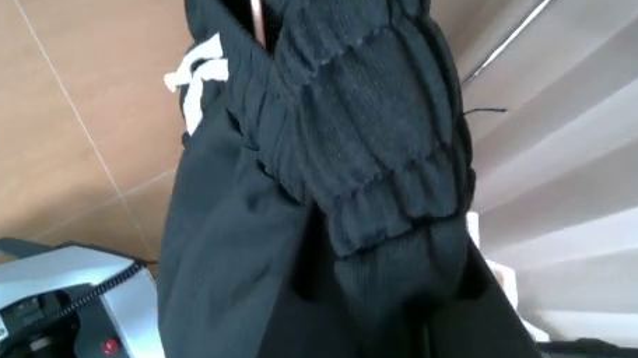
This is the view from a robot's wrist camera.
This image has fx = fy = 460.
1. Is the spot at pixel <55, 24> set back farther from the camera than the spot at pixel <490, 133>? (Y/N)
Y
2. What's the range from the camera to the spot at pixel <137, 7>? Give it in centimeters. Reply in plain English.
Seen from the camera, the spot at pixel <137, 7> lies at a depth of 131.8 centimetres.
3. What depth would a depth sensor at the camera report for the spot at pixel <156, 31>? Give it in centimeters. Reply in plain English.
The estimated depth of the spot at pixel <156, 31> from the camera is 131.0 centimetres.
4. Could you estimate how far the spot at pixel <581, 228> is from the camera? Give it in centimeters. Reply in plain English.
In this image, the depth of the spot at pixel <581, 228> is roughly 93.9 centimetres.
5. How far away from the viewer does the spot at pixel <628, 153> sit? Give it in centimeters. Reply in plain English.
Relative to the camera, the spot at pixel <628, 153> sits at a depth of 75.1 centimetres.
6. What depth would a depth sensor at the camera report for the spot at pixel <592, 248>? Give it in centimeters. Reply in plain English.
From where the picture was taken, the spot at pixel <592, 248> is about 94.7 centimetres away.
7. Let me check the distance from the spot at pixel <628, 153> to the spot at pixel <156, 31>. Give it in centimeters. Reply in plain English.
The distance separating the spot at pixel <628, 153> and the spot at pixel <156, 31> is roughly 121.2 centimetres.
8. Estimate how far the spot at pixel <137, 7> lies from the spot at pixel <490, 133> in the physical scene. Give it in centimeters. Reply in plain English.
The distance of the spot at pixel <490, 133> from the spot at pixel <137, 7> is about 104.5 centimetres.
